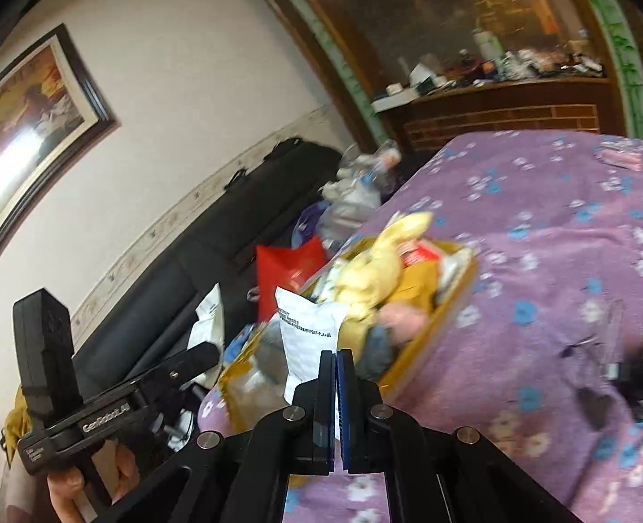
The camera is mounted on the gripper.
Of the spot at (246, 406) and the spot at (322, 201), nearest the camera position is the spot at (246, 406).
In this photo, of the spot at (565, 289) and the spot at (121, 252), the one closer to the camera is the spot at (565, 289).
Of the two, the yellow plush at (382, 258) and the spot at (440, 181), the one nearest the camera is the yellow plush at (382, 258).
Measured in 3D, the distance from the yellow plush at (382, 258) to the spot at (121, 252) is 1.297m.
The estimated depth of the spot at (150, 256) from the camera is 1.149m.
The 3D distance between the spot at (246, 406) and the spot at (360, 173) comes to 1.137m.
